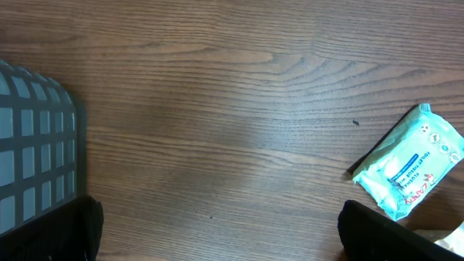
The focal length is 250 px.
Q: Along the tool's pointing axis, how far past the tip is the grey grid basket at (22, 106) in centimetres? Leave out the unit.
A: 12.5
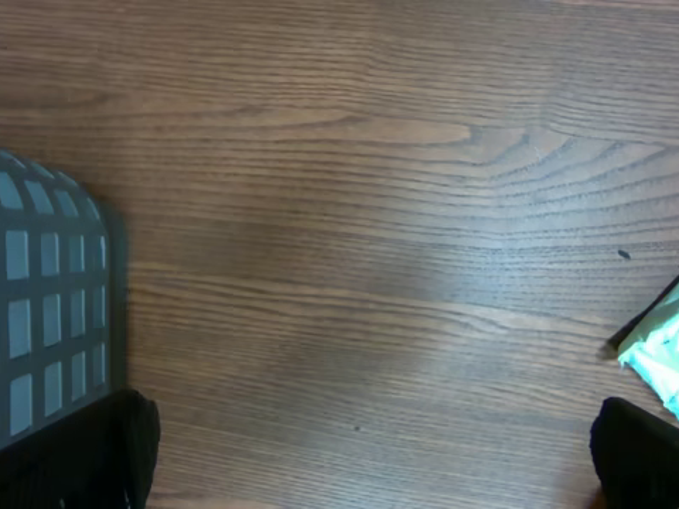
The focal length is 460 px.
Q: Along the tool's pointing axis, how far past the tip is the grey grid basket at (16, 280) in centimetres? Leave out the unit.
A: 11.6
